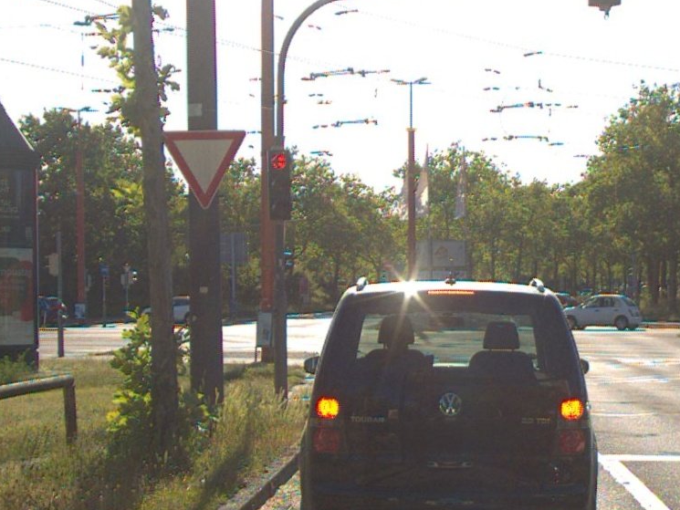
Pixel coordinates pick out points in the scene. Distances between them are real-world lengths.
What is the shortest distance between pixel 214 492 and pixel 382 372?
168 centimetres

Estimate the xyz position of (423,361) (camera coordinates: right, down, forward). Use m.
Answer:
(0.55, 0.68, 9.80)

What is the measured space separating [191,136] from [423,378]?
5.69m

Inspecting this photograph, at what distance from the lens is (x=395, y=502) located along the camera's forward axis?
787 cm

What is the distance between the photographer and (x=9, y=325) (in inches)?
1200

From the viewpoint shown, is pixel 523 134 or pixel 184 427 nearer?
pixel 184 427

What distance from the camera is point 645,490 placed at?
11721 mm

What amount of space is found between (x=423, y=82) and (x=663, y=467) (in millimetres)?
67302

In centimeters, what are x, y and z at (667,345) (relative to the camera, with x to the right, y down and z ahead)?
(1024, 270, 4541)

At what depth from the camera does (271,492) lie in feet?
37.3

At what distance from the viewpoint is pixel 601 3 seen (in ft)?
55.2

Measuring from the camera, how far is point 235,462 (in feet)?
40.8

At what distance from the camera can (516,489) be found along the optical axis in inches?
306

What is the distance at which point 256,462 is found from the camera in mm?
12519

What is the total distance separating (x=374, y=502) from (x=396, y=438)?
1.18ft

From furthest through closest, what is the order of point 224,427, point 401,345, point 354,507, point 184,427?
1. point 224,427
2. point 184,427
3. point 401,345
4. point 354,507

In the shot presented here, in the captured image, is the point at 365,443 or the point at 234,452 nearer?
the point at 365,443

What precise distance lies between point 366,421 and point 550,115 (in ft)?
95.1

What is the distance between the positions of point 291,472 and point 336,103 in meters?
28.4

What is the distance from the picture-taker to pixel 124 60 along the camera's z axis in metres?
12.5

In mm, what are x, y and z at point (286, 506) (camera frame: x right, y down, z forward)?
(-407, 1832, 11269)

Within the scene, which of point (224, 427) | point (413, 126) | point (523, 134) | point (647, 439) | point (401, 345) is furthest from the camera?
point (413, 126)

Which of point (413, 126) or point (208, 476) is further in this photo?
point (413, 126)
